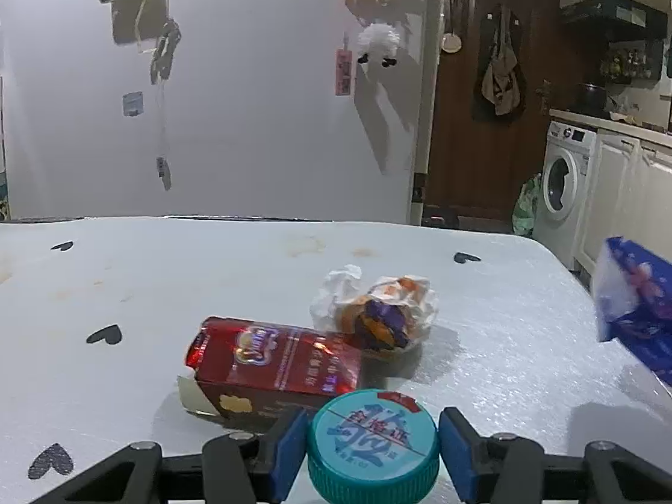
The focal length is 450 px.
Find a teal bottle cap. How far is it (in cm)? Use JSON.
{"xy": [373, 453], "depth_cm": 12.6}
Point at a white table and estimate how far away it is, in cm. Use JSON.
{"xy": [44, 355], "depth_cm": 23.7}
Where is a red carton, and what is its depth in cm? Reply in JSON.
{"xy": [276, 364], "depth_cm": 21.0}
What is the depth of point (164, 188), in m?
0.98
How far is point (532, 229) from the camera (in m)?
2.94
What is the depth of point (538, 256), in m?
0.44
